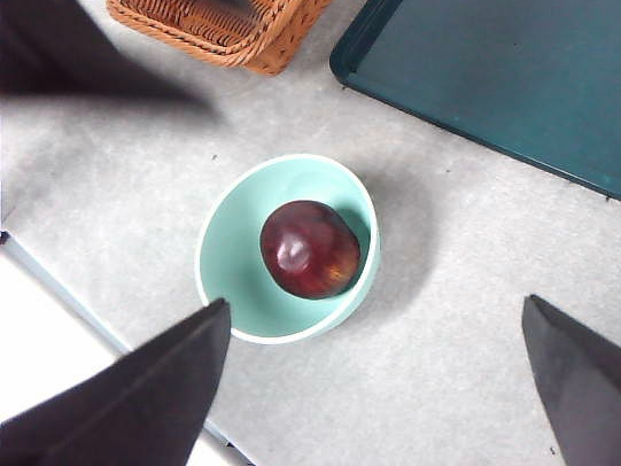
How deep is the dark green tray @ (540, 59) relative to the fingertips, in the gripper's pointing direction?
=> 27.8 cm
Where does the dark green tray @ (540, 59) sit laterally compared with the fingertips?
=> 11.7 cm right
